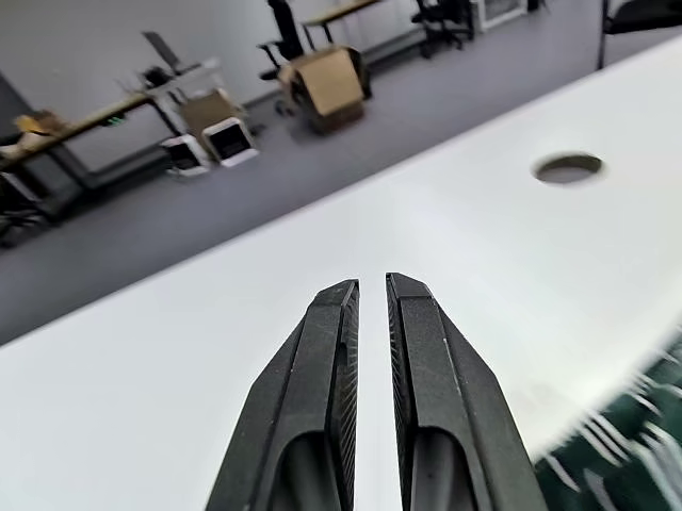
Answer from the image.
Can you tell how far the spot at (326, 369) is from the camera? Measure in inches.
2.5 in
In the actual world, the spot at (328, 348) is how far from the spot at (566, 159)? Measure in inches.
14.4 in
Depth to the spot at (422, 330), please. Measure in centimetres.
6.9 cm
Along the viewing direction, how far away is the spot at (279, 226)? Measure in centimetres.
39.1 cm
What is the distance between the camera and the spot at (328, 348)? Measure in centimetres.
6.7 cm
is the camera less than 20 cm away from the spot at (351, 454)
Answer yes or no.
yes
